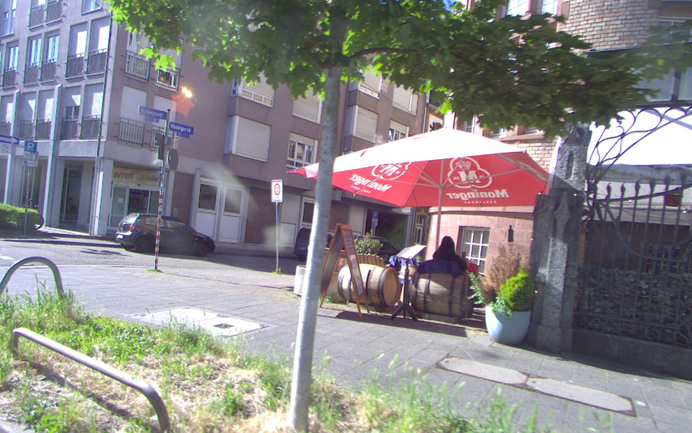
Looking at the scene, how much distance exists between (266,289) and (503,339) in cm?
517

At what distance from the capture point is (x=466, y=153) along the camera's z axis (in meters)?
5.99

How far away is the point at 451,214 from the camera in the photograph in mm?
11533

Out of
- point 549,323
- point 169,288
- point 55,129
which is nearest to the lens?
point 549,323

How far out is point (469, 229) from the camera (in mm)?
10980

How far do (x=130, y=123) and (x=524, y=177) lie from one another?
55.7 ft

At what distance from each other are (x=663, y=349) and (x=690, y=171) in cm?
202

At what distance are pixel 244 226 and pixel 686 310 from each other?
20.4 metres

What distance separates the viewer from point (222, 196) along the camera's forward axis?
880 inches

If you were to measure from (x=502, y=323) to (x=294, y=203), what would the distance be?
21125mm

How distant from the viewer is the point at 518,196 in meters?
8.94

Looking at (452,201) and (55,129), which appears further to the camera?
(55,129)

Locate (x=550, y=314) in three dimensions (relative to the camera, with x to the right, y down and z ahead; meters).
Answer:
(2.51, 1.16, 5.37)

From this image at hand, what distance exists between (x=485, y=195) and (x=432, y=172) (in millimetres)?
1179

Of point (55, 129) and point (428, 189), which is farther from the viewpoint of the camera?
point (55, 129)

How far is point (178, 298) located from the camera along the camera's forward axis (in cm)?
695

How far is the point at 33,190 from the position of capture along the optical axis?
2454cm

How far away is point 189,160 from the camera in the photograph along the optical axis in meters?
20.9

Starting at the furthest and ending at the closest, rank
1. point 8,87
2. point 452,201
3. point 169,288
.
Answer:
point 8,87 > point 452,201 > point 169,288

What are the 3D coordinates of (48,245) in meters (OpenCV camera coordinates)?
(-10.52, 0.98, 14.81)

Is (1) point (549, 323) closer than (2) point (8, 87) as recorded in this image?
Yes

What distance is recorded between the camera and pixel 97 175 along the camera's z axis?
18221mm

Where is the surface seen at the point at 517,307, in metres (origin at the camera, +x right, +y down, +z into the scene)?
(2.08, 1.07, 5.30)
